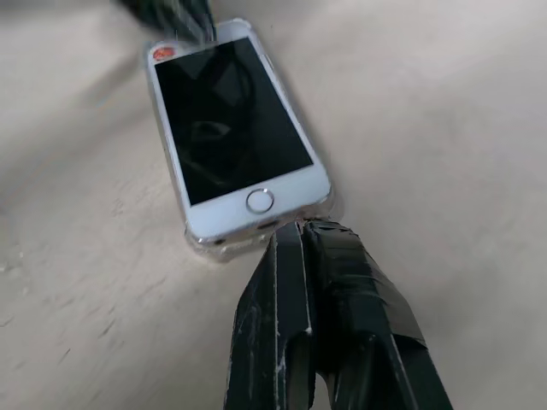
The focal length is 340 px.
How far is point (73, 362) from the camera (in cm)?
11.8
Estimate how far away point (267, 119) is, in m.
0.144
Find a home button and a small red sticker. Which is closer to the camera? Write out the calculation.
Home button: pixel (261, 198), depth ~ 12.7 cm
Small red sticker: pixel (162, 53), depth ~ 16.4 cm
Comparison: 12.7 < 16.4
Answer: home button
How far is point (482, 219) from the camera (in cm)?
13.1
